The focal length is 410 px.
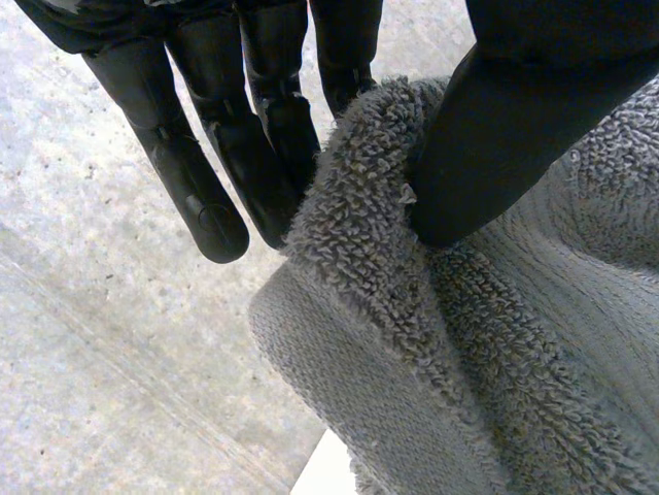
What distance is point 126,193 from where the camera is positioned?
65.7 cm

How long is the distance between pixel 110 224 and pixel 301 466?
1.604 feet

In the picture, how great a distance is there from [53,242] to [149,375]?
0.24 metres

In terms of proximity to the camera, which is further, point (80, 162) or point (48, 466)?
point (80, 162)

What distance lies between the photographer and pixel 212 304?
66.3 cm

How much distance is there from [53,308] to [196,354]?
0.21 meters

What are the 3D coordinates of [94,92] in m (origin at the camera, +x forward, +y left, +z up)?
(0.687, 0.405, 0.272)

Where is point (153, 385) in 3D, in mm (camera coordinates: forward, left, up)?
(587, 258, -196)

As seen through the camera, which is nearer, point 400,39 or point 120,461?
point 120,461

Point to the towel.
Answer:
(463, 352)

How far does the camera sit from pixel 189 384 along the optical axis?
24.00 inches

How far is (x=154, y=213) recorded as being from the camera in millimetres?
668

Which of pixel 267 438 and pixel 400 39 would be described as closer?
pixel 267 438

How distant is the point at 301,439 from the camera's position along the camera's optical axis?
0.66 meters

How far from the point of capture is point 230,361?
2.125ft

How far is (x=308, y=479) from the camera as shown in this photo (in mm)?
609

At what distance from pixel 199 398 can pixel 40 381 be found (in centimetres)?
20.7

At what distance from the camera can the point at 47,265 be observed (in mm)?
574
